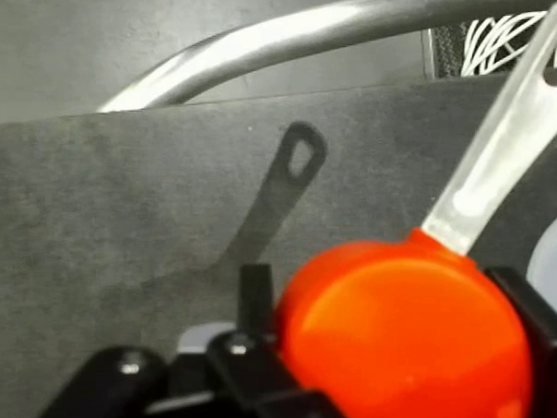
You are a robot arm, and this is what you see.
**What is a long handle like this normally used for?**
Holding and lifting a utensil

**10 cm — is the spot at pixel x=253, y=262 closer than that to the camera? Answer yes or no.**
no

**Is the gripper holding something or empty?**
The gripper appears to be holding a round orange-red object with a handle.

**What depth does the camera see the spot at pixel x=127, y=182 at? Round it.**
25 cm

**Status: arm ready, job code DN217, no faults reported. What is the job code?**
The job code is DN217.

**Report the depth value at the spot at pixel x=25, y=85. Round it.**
104 cm

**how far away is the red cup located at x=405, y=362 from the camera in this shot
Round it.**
13 cm

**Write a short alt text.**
A bright orange-red utensil with a pale handle is held over a dark grey surface, casting a shadow.

